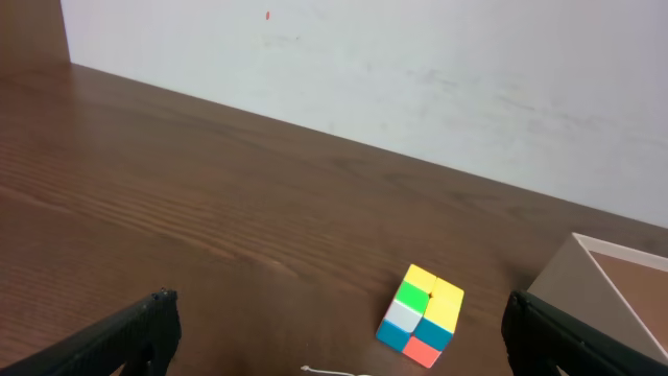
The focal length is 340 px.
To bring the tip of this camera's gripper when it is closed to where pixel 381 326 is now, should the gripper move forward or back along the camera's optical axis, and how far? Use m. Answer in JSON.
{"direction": "forward", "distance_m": 0.180}

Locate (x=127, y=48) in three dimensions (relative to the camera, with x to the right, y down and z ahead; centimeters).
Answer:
(-37.5, -25.2, 60.3)

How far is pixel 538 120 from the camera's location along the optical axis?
55.8 centimetres

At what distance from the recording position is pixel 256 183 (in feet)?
1.436

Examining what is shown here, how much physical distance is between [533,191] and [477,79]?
0.245 metres

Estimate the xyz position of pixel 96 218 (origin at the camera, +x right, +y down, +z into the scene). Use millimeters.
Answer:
(-231, 29, 323)

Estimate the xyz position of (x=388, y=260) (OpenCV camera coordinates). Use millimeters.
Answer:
(57, 79, 373)

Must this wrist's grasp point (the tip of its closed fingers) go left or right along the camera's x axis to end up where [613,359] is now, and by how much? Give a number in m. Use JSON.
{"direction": "right", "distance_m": 0.049}

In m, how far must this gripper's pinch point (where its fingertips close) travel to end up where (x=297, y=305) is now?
0.214

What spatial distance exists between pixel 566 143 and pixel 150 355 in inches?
26.18

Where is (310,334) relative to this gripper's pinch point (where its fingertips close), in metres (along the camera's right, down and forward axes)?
(-0.020, 0.085, 0.179)

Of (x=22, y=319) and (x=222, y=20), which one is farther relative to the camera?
(x=222, y=20)

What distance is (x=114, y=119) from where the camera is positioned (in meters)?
0.488

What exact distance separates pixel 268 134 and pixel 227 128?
67 mm

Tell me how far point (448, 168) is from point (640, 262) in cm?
33.9

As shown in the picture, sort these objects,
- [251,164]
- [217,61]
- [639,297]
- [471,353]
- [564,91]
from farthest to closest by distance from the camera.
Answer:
1. [217,61]
2. [564,91]
3. [251,164]
4. [639,297]
5. [471,353]

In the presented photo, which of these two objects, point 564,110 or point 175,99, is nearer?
point 564,110

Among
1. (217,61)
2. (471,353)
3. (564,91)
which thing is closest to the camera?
(471,353)

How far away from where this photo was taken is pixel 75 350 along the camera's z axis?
0.201ft

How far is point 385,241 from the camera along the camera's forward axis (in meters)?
0.400

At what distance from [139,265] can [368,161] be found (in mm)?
376

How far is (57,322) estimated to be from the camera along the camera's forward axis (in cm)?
23.5

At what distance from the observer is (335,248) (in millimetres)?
370

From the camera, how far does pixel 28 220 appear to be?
0.991ft

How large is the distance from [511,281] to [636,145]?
38.0 cm

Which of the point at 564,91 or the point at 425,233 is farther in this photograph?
the point at 564,91

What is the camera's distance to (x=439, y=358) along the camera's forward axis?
284mm
